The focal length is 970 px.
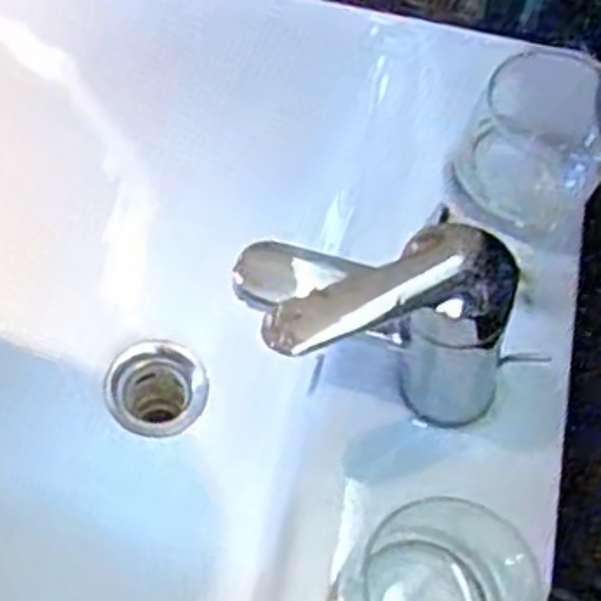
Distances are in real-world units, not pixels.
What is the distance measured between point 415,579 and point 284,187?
0.247 metres

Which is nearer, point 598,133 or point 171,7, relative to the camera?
point 598,133

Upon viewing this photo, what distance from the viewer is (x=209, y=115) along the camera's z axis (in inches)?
22.83

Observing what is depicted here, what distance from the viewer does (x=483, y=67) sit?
0.545 meters

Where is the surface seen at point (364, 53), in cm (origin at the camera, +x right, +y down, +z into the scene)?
(3.5, -14.1, 56.6)

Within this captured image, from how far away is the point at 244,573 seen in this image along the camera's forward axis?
489 millimetres

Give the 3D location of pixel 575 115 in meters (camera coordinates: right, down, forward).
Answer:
(0.138, -0.094, 0.520)

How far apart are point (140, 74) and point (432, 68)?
6.67 inches

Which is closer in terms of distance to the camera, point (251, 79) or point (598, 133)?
point (598, 133)

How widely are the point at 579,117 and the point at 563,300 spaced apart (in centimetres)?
9.3

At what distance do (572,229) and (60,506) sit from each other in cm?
30.5

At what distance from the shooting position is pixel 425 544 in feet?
1.425

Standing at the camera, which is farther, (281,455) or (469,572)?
(281,455)

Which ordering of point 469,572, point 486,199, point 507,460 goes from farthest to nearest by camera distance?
point 486,199
point 507,460
point 469,572

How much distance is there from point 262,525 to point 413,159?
0.722 ft

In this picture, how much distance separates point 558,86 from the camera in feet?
1.696

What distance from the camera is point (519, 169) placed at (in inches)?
20.95

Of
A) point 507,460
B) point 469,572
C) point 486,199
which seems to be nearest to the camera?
point 469,572

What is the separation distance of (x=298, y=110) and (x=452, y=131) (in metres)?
0.091

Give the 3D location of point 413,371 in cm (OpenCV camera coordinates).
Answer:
(5.3, 3.4, 47.6)

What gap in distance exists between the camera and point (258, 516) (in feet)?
1.676

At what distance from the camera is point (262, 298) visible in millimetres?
439

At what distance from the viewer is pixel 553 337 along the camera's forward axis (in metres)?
0.507
